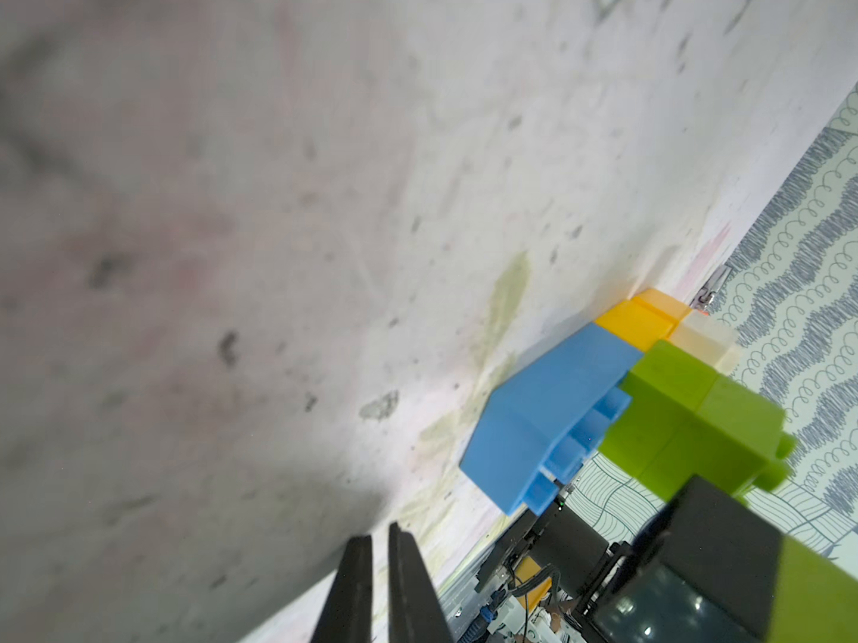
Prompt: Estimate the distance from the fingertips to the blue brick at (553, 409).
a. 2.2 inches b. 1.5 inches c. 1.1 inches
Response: a. 2.2 inches

